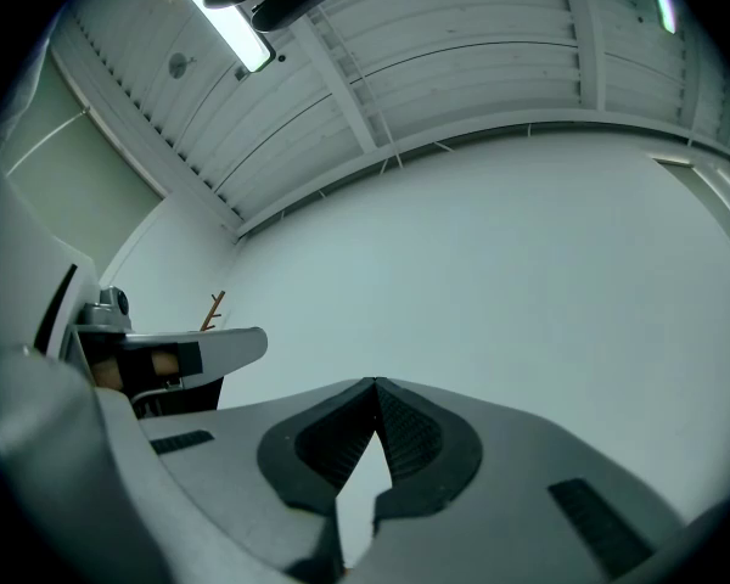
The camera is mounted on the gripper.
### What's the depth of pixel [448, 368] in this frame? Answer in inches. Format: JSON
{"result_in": 18.0}

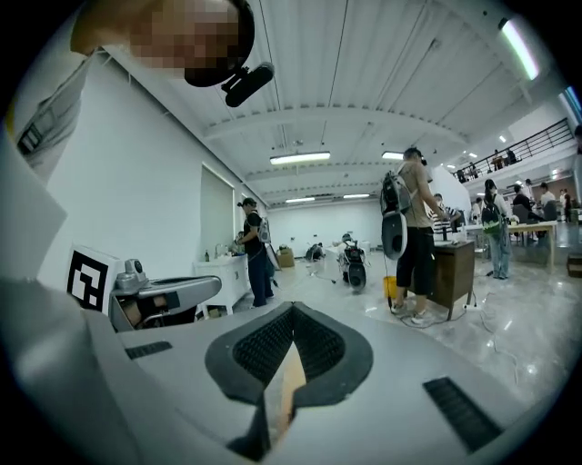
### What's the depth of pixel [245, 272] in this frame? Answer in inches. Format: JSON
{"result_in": 91.4}

